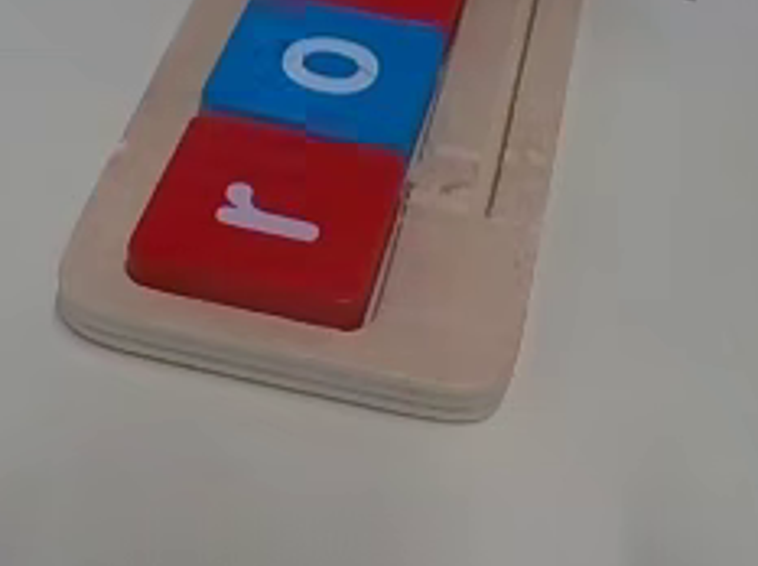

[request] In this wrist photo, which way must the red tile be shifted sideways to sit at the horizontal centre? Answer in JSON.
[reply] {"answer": "right"}
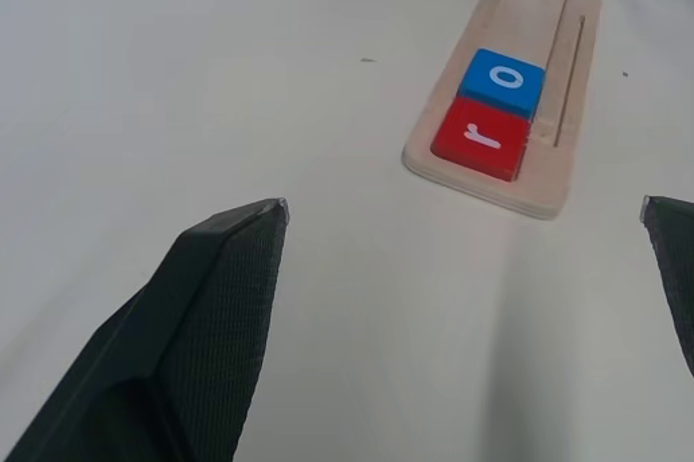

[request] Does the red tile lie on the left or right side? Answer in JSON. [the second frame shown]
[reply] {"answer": "right"}
